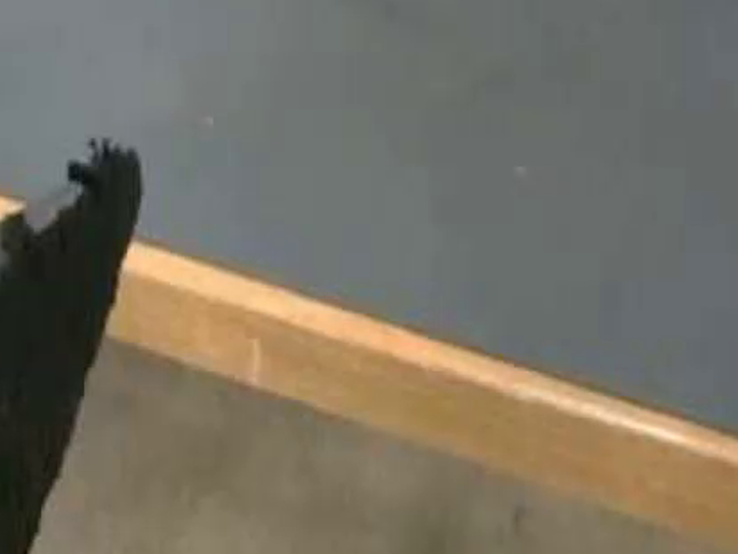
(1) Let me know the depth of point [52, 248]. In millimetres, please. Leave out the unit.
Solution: 102
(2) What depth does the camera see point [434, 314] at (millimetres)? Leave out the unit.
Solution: 246
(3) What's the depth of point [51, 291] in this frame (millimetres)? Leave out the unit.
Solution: 102
